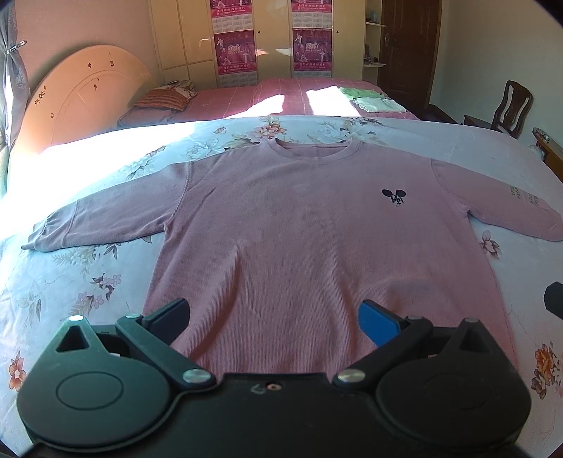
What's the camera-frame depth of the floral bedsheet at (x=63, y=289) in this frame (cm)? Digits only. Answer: 31.1
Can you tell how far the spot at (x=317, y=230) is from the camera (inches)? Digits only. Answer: 14.4
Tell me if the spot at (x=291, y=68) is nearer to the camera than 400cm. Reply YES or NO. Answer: YES
